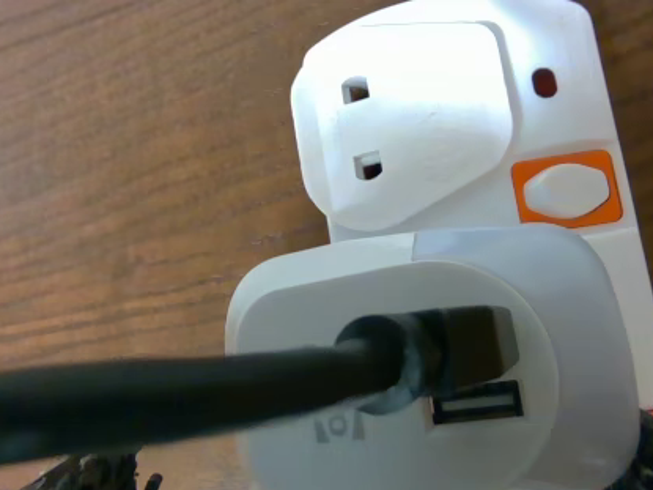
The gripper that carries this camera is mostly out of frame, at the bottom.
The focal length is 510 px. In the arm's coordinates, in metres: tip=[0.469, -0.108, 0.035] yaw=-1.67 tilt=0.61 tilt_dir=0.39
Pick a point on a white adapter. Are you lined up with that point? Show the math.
White adapter: pixel (354, 471)
Where the gripper would land, going straight down: (343, 469)
Error right in the picture ≈ 0.006 m
Error up in the picture ≈ 0.004 m
Picture right, in the arm's axes = (cos(yaw), sin(yaw)) = (cos(-1.67), sin(-1.67)) = (-0.099, -0.995)
Picture up, in the arm's axes = (-sin(yaw), cos(yaw)) = (0.995, -0.099)
Move = error right · picture right + error up · picture up = 0.006 · (-0.099, -0.995) + 0.004 · (0.995, -0.099) = (0.003, -0.006) m
Goal = tip + move = (0.469, -0.108) + (0.003, -0.006) = (0.472, -0.114) m
Length of the move = √(0.003² + (-0.006)²) = 0.007 m
Lined up (within 0.02 m)? 0.007 < 0.02, so yes
